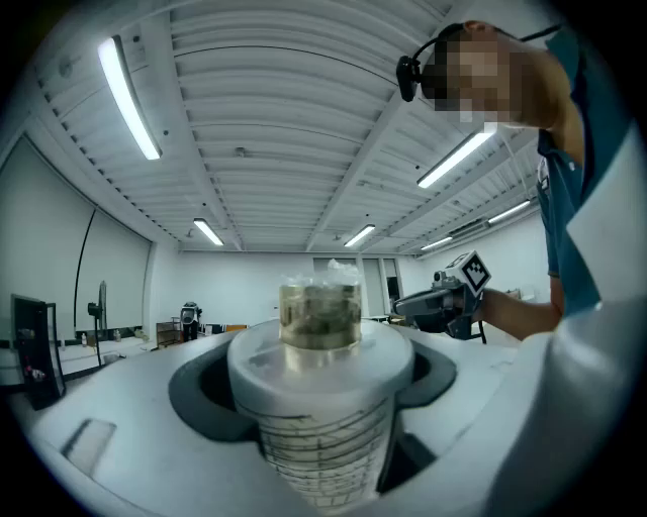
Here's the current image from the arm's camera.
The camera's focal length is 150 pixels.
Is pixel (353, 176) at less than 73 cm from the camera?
no
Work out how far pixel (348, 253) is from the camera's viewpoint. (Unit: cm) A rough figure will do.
It's about 539 cm away.
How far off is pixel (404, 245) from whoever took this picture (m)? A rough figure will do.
Somewhere near 5.37 m.
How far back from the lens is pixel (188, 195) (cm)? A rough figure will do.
It's 191 cm away.
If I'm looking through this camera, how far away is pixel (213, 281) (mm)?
Depth: 3788 mm.
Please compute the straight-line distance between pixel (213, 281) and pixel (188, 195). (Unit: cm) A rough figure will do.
roughly 268 cm
